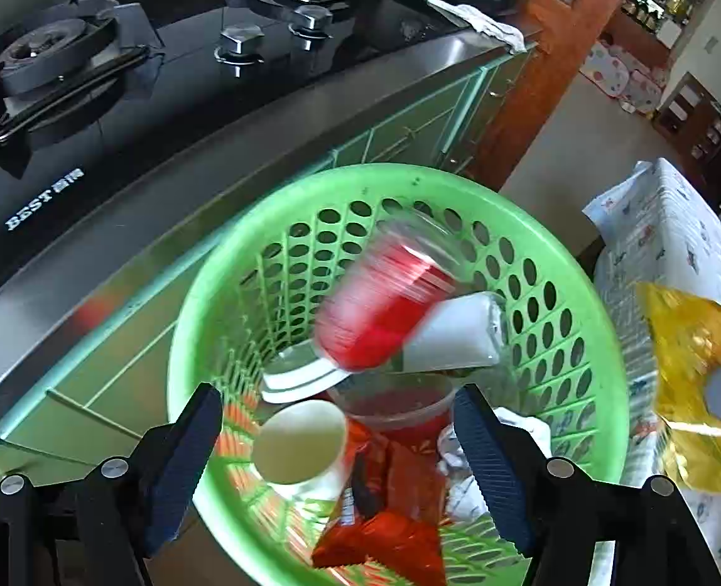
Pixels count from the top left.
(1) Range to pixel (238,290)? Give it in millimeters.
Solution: Roughly 200mm.
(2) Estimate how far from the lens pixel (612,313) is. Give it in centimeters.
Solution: It's 38.4cm away.
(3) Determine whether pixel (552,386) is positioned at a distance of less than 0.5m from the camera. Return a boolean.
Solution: true
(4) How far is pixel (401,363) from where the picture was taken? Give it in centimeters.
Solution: Pixel (401,363) sits about 29.6cm away.
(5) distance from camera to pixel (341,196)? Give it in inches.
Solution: About 9.3in from the camera.
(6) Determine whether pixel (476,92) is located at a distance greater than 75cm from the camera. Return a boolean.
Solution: false
